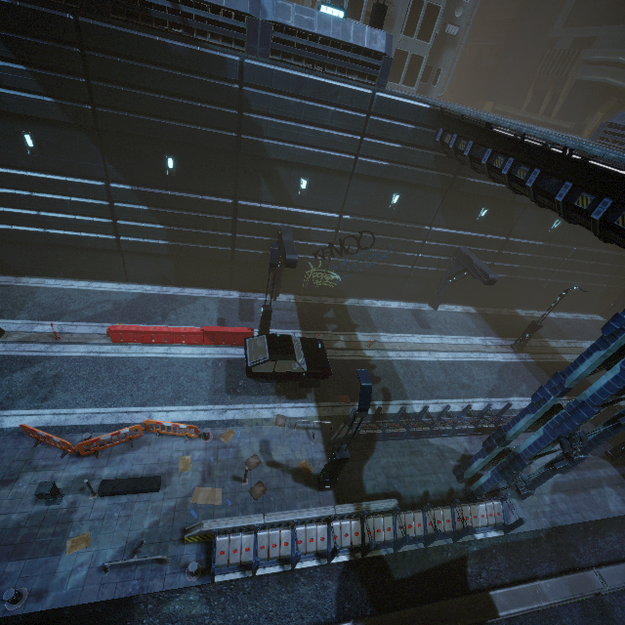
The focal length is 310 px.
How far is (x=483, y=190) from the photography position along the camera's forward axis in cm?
1859

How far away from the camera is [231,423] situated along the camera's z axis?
13.2 m

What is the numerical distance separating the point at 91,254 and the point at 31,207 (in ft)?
10.4

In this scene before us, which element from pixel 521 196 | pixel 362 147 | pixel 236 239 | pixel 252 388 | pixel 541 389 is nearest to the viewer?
pixel 541 389

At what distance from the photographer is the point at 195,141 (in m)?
14.5

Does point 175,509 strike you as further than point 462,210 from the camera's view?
No

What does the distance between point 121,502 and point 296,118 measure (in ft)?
55.3

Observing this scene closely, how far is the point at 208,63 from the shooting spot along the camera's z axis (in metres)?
12.9

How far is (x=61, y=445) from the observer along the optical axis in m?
10.8

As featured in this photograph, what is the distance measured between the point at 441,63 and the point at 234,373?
3136 cm

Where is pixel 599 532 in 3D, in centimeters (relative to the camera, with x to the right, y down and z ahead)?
(1228, 944, 1339)

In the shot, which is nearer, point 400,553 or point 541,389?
point 541,389

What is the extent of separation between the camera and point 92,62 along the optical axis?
12258 millimetres

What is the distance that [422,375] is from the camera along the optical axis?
701 inches

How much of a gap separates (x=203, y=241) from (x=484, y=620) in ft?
65.0

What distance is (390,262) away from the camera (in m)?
20.8

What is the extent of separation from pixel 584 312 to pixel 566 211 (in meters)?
25.1

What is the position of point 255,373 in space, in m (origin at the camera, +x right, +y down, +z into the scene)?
(-2.42, 2.58, 13.23)

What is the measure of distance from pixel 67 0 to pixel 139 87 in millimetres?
3135

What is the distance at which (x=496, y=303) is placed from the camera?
2548cm

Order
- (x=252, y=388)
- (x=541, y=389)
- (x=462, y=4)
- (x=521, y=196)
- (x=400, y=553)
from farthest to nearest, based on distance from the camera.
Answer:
(x=462, y=4), (x=521, y=196), (x=252, y=388), (x=400, y=553), (x=541, y=389)

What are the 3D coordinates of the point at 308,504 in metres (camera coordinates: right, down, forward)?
(-0.16, 7.00, 11.41)

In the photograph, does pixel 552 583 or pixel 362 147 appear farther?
pixel 362 147
